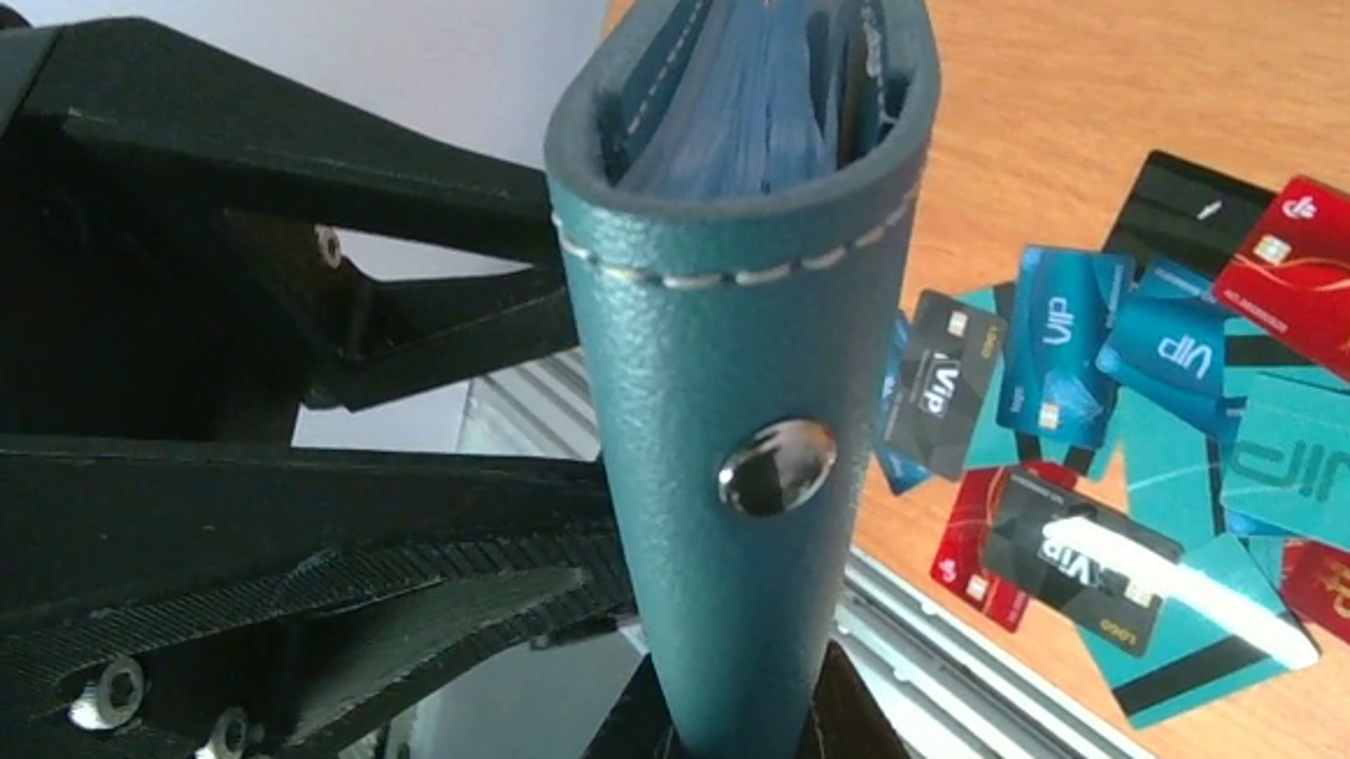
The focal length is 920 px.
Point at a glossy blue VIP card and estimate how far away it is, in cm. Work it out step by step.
Position in the image: (1057, 399)
Edge pixels: (1051, 439), (1078, 252)
Apparent size = √((1078 − 1051)² + (439 − 252)²) = 189 px
Actual size ≈ 8.5 cm
Depth = focal length × actual size / apparent size = 920 × 8.5 / 189 = 41.4 cm
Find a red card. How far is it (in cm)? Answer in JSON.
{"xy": [1346, 285], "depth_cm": 32.7}
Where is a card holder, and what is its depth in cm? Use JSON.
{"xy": [736, 143], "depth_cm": 5.4}
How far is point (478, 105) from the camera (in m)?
0.719
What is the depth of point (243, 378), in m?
0.143
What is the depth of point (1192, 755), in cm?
37.0
